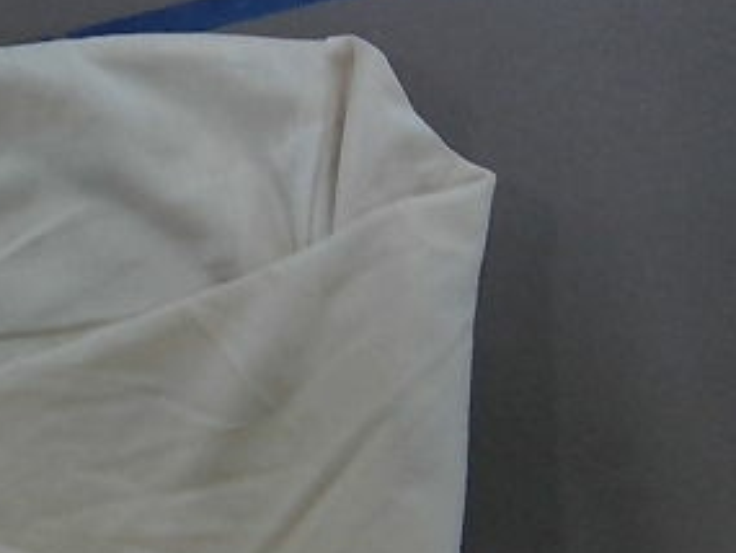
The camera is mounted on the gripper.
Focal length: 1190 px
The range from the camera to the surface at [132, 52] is 32.2 centimeters.
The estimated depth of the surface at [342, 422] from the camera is 29.4 centimeters.
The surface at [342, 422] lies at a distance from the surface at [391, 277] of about 3.7 centimeters.
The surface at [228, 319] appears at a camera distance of 30.7 centimeters.
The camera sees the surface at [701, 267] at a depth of 30.8 centimeters.
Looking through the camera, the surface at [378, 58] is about 31.3 centimeters away.
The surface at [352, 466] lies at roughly 28.9 centimeters from the camera.
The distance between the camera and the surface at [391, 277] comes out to 29.3 centimeters.
